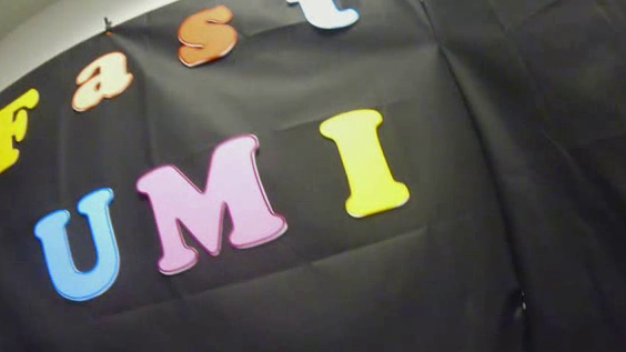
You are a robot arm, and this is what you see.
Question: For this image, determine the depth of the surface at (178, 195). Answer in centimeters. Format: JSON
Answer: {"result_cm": 84.2}

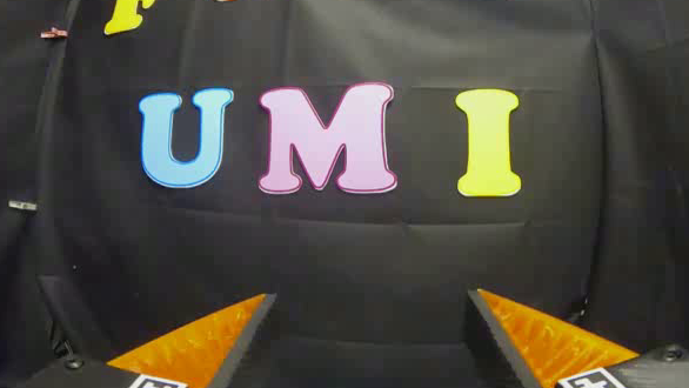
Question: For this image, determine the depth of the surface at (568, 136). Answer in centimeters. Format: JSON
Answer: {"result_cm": 79.5}

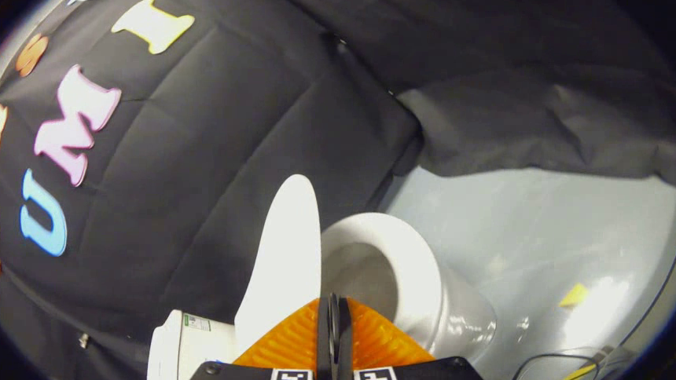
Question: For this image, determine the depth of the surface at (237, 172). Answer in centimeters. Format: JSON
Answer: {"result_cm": 62.4}

